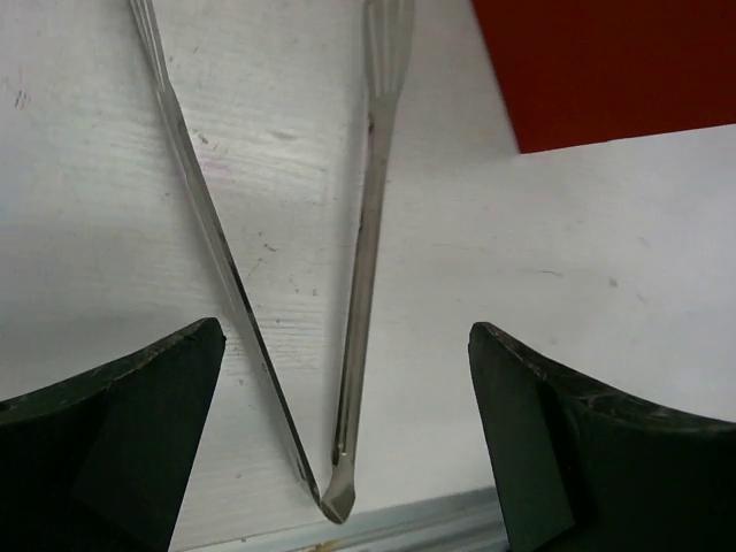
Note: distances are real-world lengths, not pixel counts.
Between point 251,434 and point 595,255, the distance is 0.261 m.
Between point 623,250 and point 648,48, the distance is 0.181 m.
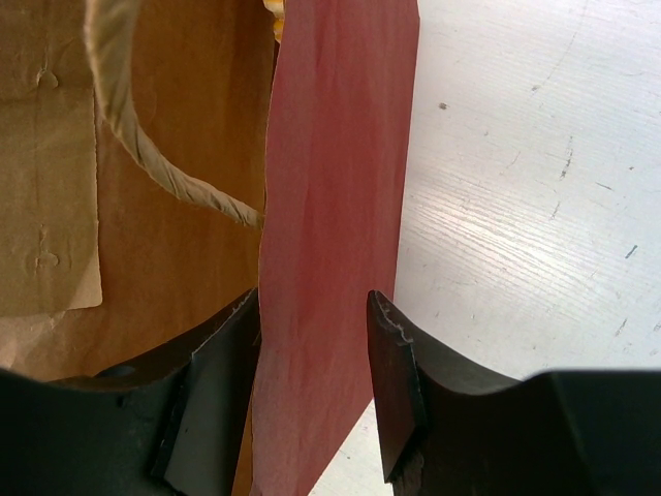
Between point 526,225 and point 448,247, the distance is 0.065 m.
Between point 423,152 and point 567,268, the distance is 0.152 m.
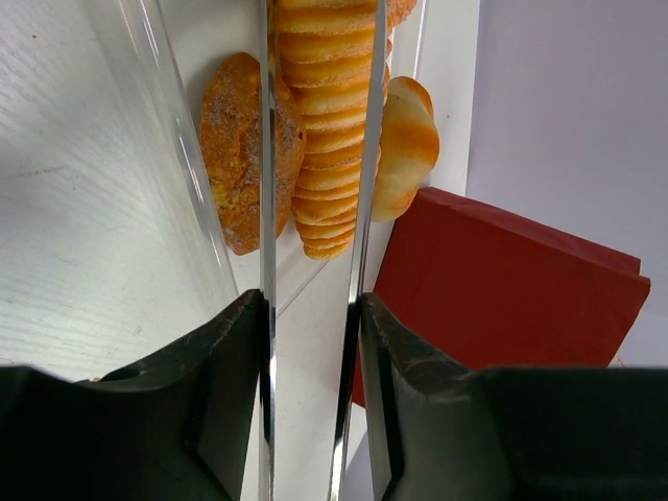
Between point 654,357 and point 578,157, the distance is 0.580 m.
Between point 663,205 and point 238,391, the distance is 0.733 m.
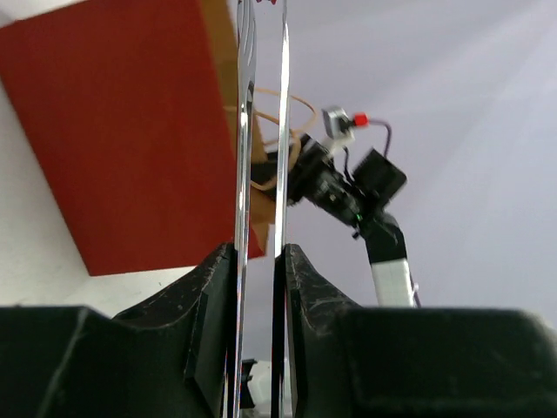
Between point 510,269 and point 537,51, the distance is 0.495 m.
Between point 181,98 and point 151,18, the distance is 0.078 m.
